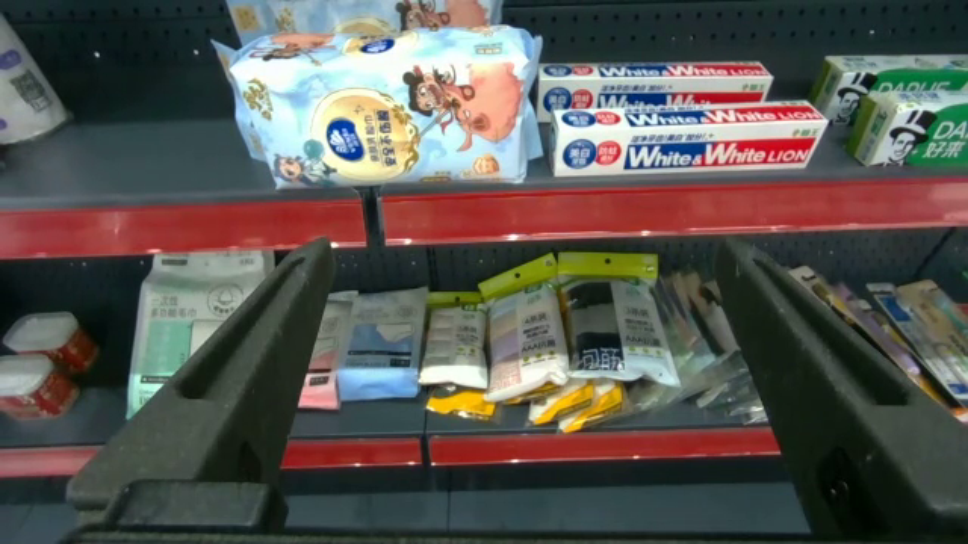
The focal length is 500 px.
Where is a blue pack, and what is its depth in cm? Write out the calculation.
Position in the image: (401, 106)
Endpoints: (246, 111), (529, 102)
Size in pixels = sqrt((529 - 246)^2 + (111 - 102)^2) = 283 px
Real size: about 20.5 cm
Distance from the camera = focal length * real size / size in pixels = 500 * 20.5 / 283 = 36.2 cm
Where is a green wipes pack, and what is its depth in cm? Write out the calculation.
Position in the image: (912, 123)
Endpoints: (907, 92), (907, 163)
Size in pixels = 163 - 92 = 71 px
Real size: about 5.7 cm
Distance from the camera = focal length * real size / size in pixels = 500 * 5.7 / 71 = 40.1 cm
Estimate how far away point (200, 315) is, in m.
0.75
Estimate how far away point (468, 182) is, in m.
0.40
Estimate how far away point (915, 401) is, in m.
0.08
